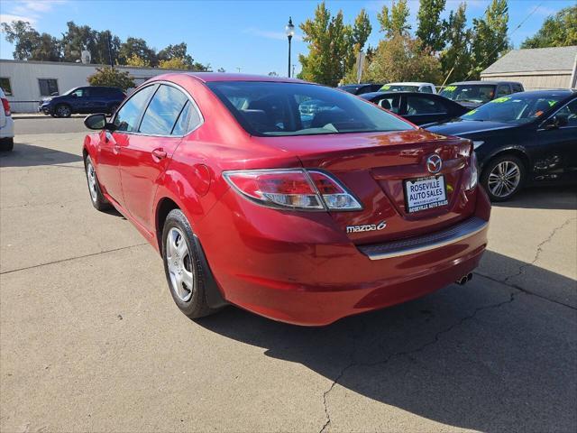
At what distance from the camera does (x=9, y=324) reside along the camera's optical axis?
2871 mm

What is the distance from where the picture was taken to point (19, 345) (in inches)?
104

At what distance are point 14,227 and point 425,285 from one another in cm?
461

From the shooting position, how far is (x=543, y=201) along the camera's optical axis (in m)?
6.27

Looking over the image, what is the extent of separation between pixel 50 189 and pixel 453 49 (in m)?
47.9

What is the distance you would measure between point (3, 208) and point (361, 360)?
5.29 m

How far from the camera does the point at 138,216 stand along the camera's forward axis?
3.66m

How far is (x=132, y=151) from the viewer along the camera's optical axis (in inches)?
138

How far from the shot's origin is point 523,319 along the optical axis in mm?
3004

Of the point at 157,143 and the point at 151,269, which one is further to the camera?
the point at 151,269

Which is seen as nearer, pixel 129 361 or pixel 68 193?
pixel 129 361

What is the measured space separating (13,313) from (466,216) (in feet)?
10.5

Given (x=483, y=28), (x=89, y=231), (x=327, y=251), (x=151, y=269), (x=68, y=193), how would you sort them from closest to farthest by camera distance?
1. (x=327, y=251)
2. (x=151, y=269)
3. (x=89, y=231)
4. (x=68, y=193)
5. (x=483, y=28)

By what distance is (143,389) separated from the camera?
7.49 feet

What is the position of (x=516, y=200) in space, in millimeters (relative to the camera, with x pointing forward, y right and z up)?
(6285, 3411, 236)

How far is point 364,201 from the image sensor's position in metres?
2.12

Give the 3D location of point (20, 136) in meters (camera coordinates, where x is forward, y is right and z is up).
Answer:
(14.55, -9.30, 2.77)

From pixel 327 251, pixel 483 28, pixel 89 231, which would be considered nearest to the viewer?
pixel 327 251

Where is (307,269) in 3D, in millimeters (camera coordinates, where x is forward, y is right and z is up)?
(2041, 94, -257)

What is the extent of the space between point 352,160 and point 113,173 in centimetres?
290

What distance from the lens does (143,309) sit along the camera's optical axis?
308 centimetres

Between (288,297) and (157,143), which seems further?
(157,143)

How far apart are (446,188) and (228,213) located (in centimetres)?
130
